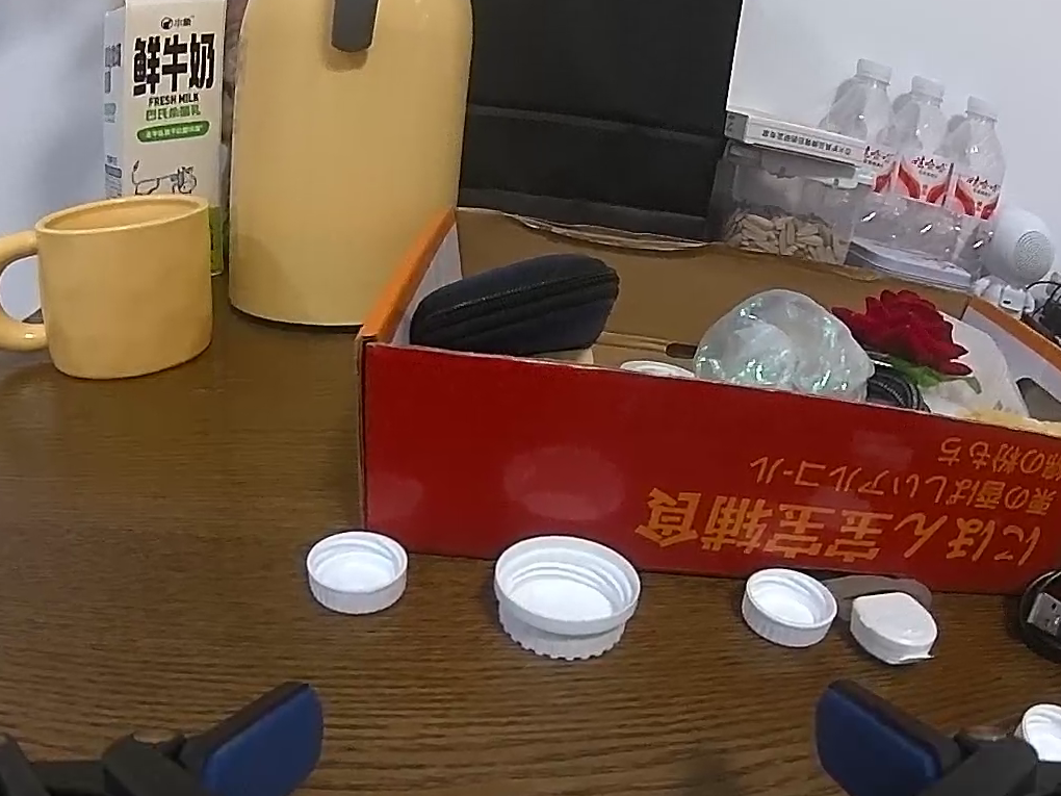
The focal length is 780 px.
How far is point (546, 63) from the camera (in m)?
0.491
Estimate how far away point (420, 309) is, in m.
0.255
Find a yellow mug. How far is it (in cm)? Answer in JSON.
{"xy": [121, 268], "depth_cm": 30.9}
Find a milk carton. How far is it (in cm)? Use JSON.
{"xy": [161, 43], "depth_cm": 38.5}
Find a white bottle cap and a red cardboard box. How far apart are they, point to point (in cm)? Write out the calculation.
White bottle cap: at (358, 573), depth ≈ 22.0 cm
Red cardboard box: at (480, 452), depth ≈ 22.6 cm
Gap in the image plane ≈ 5.0 cm
Depth gap = 22.6 − 22.0 = 0.6 cm
Total distance = √(gap in the image plane² + depth gap²) = √(5.0² + 0.6²) = 5.0 cm
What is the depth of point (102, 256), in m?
0.301
